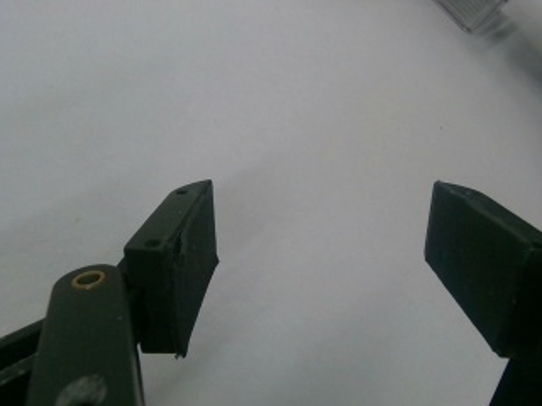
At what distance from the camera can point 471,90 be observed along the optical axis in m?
0.289

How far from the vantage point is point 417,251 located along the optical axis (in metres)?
0.202

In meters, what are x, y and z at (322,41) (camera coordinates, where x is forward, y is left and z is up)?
(0.250, -0.036, 0.111)

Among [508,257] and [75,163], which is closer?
[508,257]

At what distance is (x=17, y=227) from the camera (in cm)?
14.2

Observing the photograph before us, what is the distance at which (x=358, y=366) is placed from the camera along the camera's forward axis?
0.163m

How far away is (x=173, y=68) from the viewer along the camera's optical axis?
198mm

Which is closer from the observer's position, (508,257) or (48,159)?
(508,257)

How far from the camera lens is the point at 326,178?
20.1 centimetres

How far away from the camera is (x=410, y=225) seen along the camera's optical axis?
0.208m

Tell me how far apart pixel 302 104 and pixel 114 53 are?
0.104m

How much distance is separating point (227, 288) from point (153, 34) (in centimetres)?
14.4

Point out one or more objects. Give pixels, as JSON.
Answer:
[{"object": "tray", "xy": [476, 9]}]

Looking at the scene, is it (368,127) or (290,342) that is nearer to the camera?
(290,342)

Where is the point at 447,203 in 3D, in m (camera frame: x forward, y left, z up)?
(0.102, -0.050, 0.000)

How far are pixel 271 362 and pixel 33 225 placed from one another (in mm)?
108

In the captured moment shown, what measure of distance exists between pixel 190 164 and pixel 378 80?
0.498ft

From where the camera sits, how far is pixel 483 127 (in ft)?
0.899
